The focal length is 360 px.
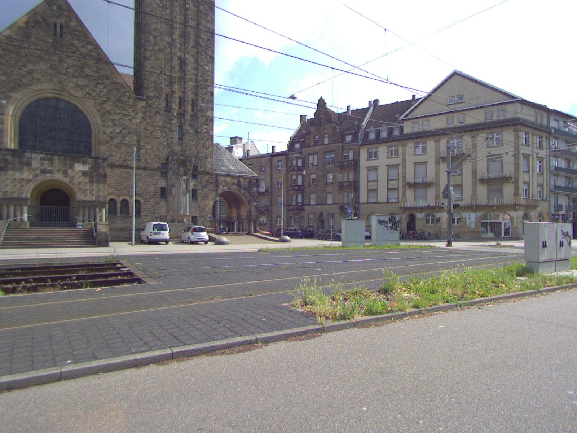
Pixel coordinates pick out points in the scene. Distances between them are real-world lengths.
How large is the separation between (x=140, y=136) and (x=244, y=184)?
38.1ft

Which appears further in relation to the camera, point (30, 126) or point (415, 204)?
point (415, 204)

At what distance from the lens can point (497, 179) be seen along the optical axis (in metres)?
50.5

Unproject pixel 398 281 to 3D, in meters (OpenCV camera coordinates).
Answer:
(2.40, 1.36, 7.81)

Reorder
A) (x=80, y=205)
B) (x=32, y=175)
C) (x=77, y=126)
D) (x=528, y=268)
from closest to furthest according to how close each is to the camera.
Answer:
(x=528, y=268), (x=32, y=175), (x=80, y=205), (x=77, y=126)

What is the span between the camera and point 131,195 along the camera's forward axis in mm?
33105

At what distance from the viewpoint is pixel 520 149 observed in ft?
165

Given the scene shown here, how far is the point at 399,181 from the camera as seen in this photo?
191 ft

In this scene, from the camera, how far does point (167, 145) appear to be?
35.0 m

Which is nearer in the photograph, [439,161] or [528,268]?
[528,268]

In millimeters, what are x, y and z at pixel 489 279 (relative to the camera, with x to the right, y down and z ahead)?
(4795, 1430, 8536)

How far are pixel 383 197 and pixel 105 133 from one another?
42708 mm

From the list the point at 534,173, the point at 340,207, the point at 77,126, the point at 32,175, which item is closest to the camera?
the point at 32,175

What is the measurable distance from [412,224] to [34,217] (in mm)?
51494

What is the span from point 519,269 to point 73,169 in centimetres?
2959

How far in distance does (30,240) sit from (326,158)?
52.2 m

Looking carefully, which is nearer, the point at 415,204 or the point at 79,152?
the point at 79,152

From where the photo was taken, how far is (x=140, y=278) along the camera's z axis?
8.49 m

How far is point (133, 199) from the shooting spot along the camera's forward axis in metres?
33.6

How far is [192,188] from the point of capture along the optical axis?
1522 inches

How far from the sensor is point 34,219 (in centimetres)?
2698

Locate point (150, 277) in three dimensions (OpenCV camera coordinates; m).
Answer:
(-3.38, 1.42, 8.59)

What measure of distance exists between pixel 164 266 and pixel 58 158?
22.0 meters
